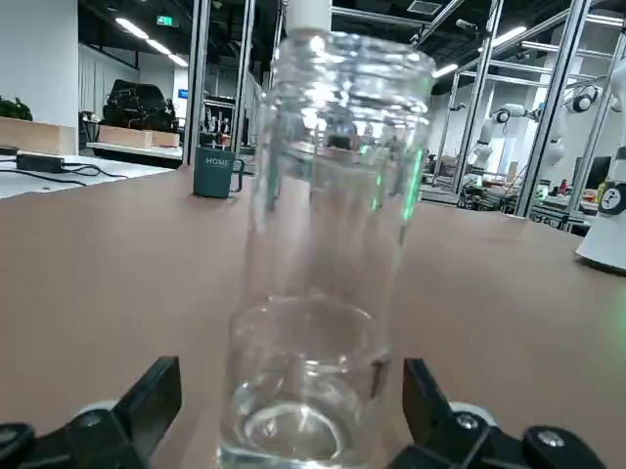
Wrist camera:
What's the depth of the bottle @ (310,282) in this frame? A rough figure will do.
16 centimetres

camera to the surface at (239,275) distance pls
A rough figure will do.
38 centimetres

From the bottle @ (310,282), how far is the surface at (559,77)? A rough figure will do.
149 centimetres

Camera distance of the surface at (45,357)? A rough figure will do.
21 centimetres

what depth is the surface at (596,345) at
A rough figure will do.
33 centimetres

